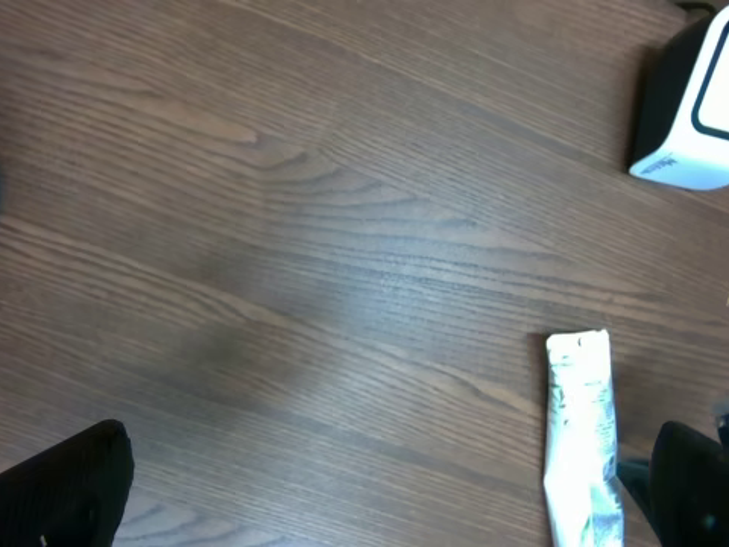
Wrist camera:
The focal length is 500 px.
Along the camera's viewing axis, the spot at (366, 204) is 15.4 inches out.
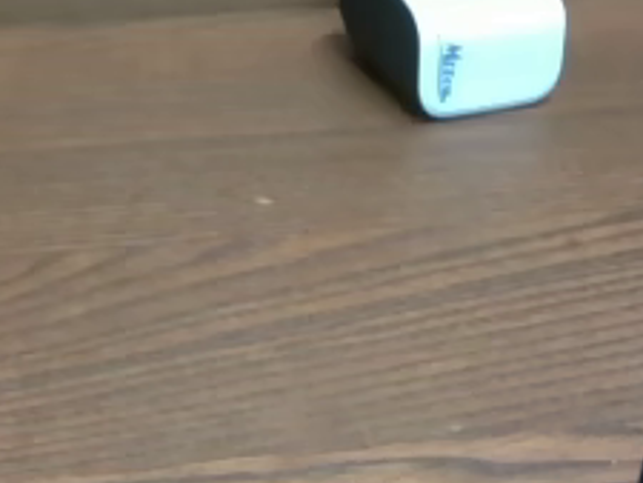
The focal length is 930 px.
Along the camera's viewing axis, the spot at (632, 147) is 20.1 inches out.
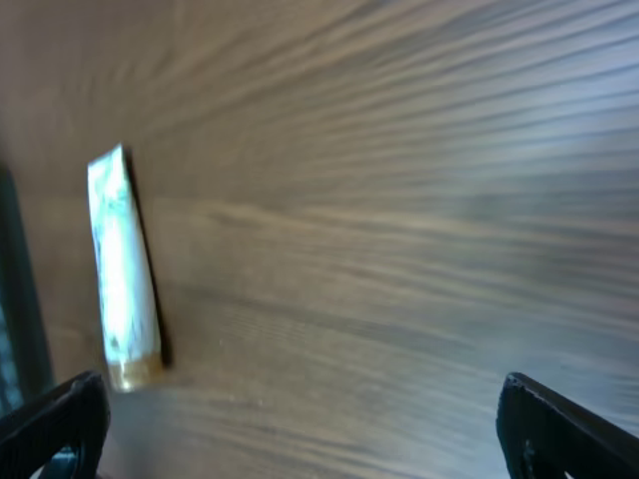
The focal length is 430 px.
Along the camera's viewing axis, the spot at (357, 300) is 11.1 inches out.
